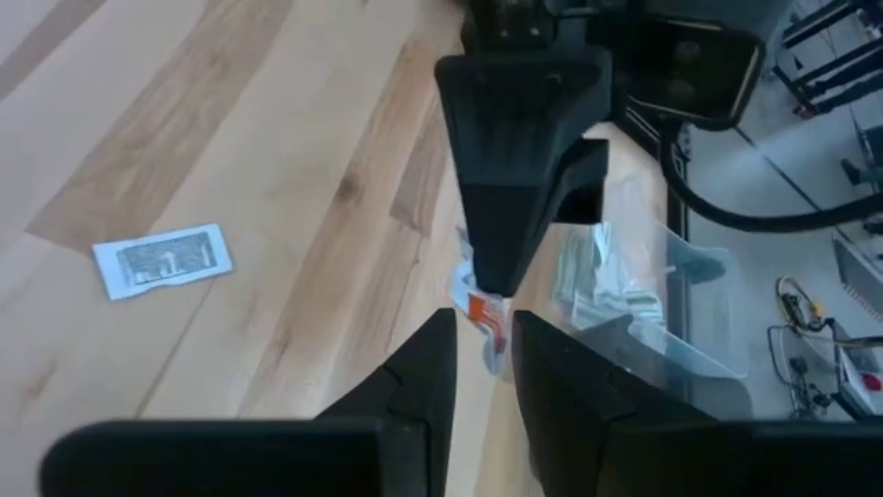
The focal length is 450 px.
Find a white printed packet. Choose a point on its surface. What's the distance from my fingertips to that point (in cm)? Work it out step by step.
Where the fingertips would meet: at (484, 326), depth ≈ 10.9 cm
White printed packet: at (163, 260), depth ≈ 25.4 cm
Forward = object depth − fingertip depth = 25.4 − 10.9 = 14.5 cm
Right of the fingertips ≈ -16.8 cm
Down from the fingertips ≈ -1.3 cm
Straight-line distance = √(forward² + right² + down²) = √(14.5² + (-16.8)² + (-1.3)²) = 22.2 cm
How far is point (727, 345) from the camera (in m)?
0.441
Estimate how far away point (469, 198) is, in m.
0.142
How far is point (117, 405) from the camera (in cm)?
22.5
